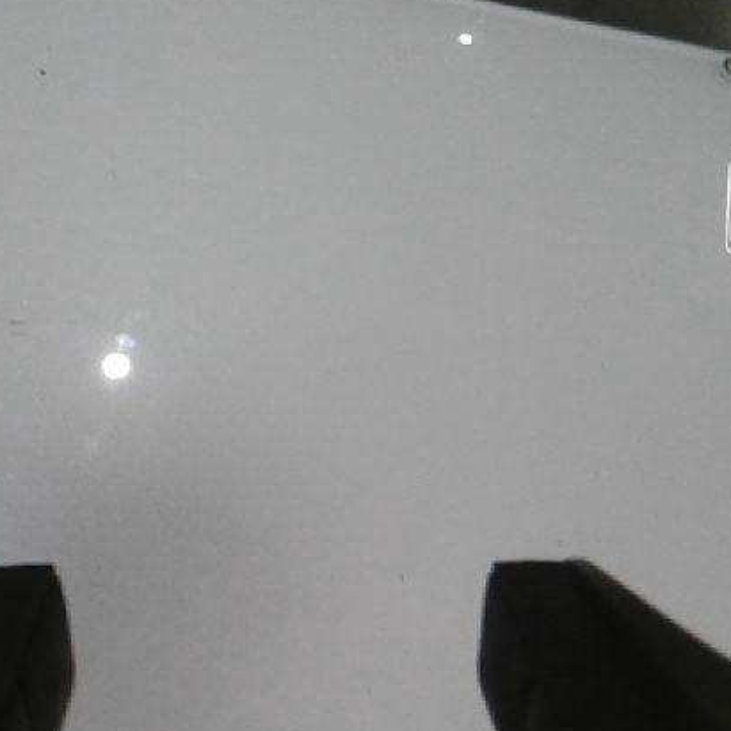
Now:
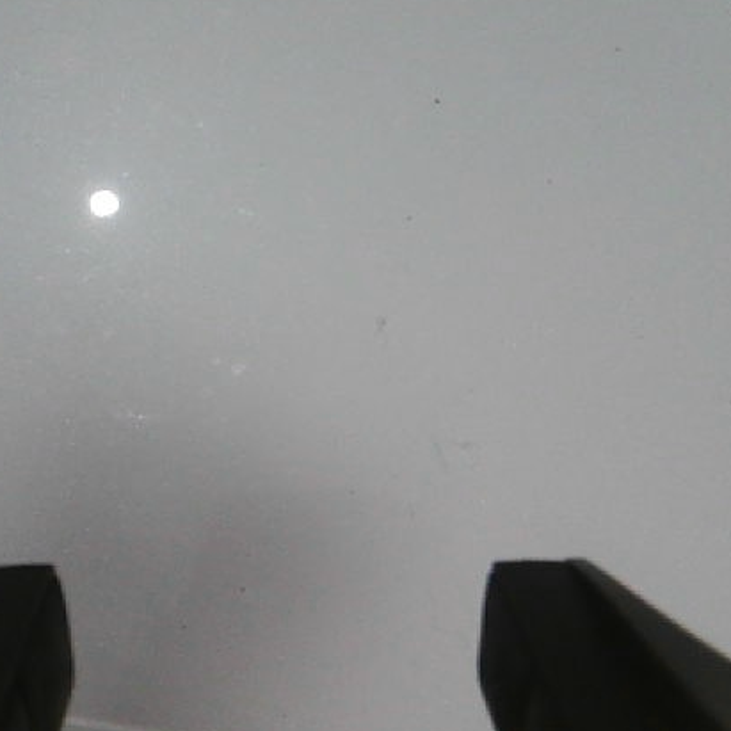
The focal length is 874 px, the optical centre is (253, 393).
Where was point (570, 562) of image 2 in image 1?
on the gripper
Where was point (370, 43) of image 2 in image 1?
[349, 516]
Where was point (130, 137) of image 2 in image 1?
[137, 591]
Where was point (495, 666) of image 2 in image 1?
on the gripper
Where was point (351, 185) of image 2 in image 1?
[320, 657]
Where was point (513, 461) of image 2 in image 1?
out of view
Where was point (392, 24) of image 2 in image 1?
[368, 499]
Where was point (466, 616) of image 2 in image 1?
out of view
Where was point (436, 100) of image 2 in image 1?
[400, 578]
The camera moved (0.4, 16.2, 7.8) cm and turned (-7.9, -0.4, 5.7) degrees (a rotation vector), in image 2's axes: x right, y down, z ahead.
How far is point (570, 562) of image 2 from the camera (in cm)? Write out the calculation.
Match in image 1: it moves with the camera, so can't triangulate
Depth by eye ≈ 10.6 cm
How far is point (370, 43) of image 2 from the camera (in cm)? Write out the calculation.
Match in image 1: (349, 516)
Lens distortion: small
With the camera's turn undone = (349, 516) rotated by (7.9, 0.4, -5.7) degrees = (360, 385)
Shift in y = 385 − 43 = 342 px
Pixels from centre = 385 − 393 = -8 px
Depth = (focal length × move down − pixels from centre × move ahead) ÷ shift = (874 × 16.2 − (-8) × 7.8) ÷ 342 = (14158.8 − (-62.4)) ÷ 342 = 14221.2 ÷ 342 = 41.6 cm
